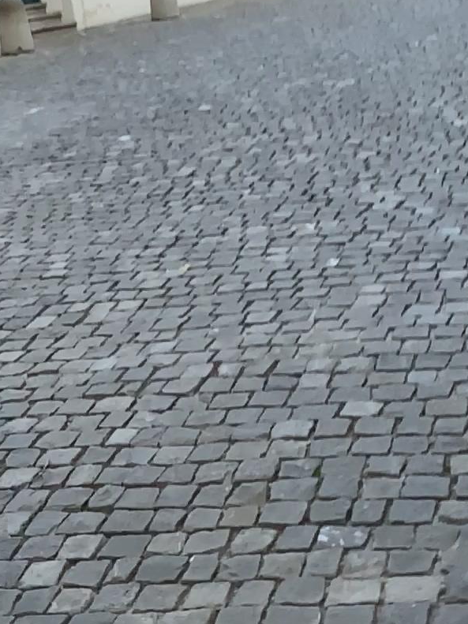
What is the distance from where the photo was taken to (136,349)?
4302 mm

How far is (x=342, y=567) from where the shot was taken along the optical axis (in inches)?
107

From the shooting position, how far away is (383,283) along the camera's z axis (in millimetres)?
4445

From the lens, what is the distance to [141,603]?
2740mm

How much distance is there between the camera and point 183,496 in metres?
3.18

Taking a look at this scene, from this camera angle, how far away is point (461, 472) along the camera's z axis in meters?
3.01

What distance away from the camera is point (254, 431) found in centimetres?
348
